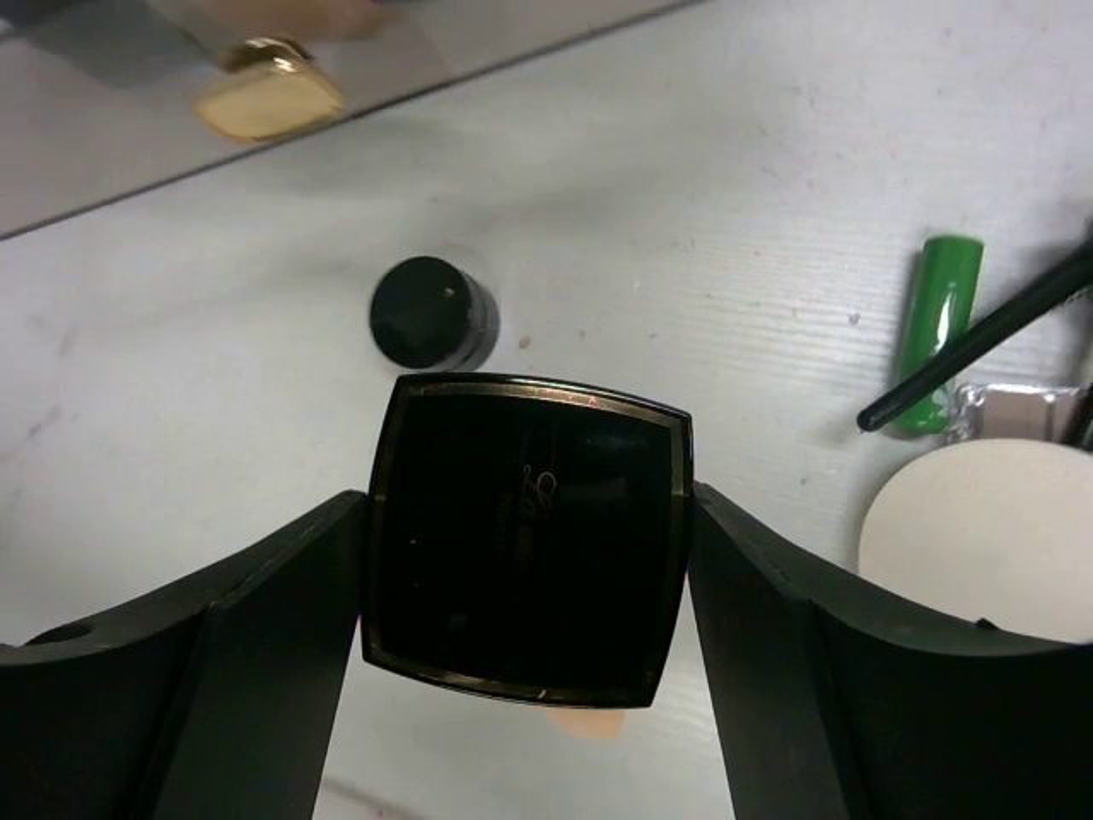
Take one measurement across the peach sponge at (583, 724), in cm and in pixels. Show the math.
Real size ≈ 2.6 cm
Opposite edges: (559, 724), (622, 724)
Size in pixels = 622 − 559 = 63 px
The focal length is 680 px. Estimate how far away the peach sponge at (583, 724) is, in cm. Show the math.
Depth = focal length × real size ÷ size in pixels = 680 × 2.6 ÷ 63 = 28.1 cm
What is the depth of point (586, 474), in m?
0.13
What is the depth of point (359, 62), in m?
0.32
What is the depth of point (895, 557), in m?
0.24
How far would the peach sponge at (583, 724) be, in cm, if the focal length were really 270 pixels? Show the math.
Depth = focal length × real size ÷ size in pixels = 270 × 2.6 ÷ 63 = 11.1 cm
